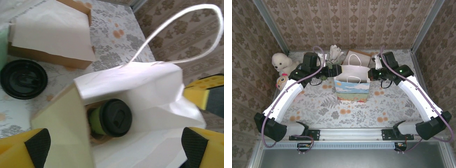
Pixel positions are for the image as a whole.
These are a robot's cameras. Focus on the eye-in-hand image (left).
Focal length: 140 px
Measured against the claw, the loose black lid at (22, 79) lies left.
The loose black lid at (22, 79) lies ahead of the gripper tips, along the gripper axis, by 21.3cm.
